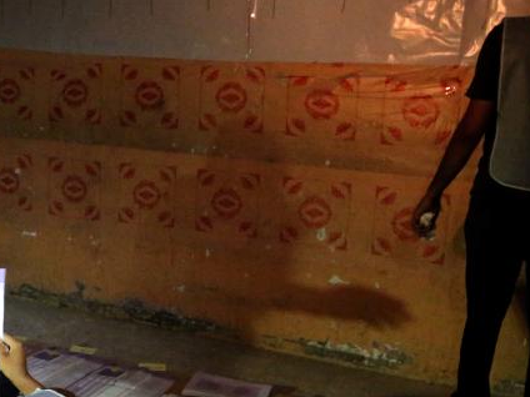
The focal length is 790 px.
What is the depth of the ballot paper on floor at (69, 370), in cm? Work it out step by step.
Endpoints: (28, 357), (103, 366)
True size ~ 34.3 cm
Size in the image = sqrt((103 - 28)**2 + (366 - 357)**2) = 76 px
Depth = focal length * true size / size in the image = 790 * 34.3 / 76 = 356.5 cm
